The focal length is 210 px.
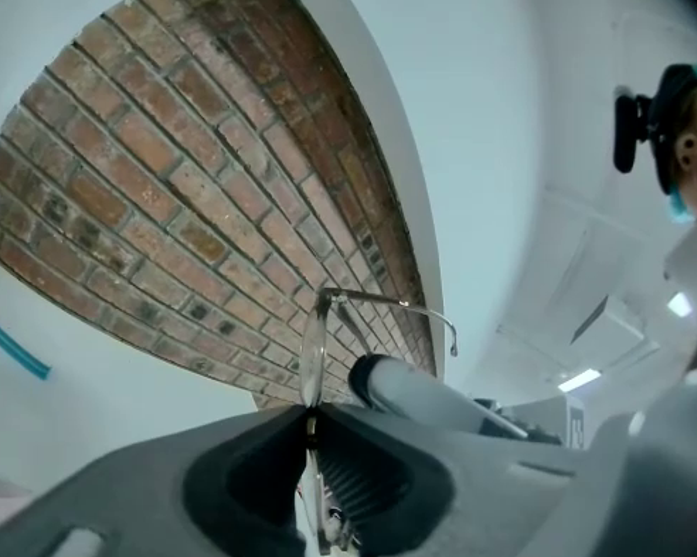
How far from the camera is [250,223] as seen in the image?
0.378 meters

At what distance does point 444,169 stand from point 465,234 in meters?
0.261

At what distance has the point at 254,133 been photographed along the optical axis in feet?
1.051

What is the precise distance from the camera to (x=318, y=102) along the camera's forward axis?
1.205 ft

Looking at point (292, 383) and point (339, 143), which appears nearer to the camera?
point (339, 143)

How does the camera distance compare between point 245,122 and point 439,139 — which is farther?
point 439,139

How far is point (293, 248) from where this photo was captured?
46.6cm

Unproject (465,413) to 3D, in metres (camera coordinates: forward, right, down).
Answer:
(0.079, 0.053, 0.057)

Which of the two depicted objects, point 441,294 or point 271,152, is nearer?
point 271,152

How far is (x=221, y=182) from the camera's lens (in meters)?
0.317

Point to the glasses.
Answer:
[316, 349]

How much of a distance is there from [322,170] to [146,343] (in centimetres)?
51.8

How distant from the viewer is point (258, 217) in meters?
0.386

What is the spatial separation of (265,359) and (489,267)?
0.968 metres

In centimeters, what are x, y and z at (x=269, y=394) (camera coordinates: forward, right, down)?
(60.7, -25.2, 38.3)

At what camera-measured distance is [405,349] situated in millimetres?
1185

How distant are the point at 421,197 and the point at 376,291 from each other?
35.4cm

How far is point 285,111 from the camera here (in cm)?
33.7
